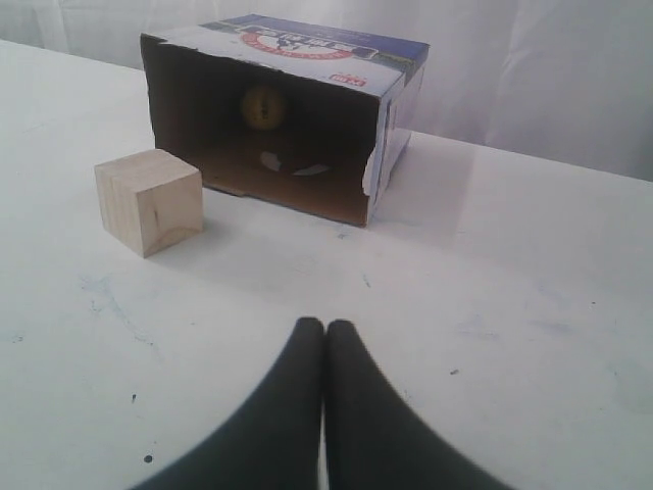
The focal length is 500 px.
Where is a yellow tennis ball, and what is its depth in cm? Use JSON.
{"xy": [263, 107], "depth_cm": 63.0}
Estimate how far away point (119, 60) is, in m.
0.926
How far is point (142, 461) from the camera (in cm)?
27.2
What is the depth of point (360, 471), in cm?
6.2
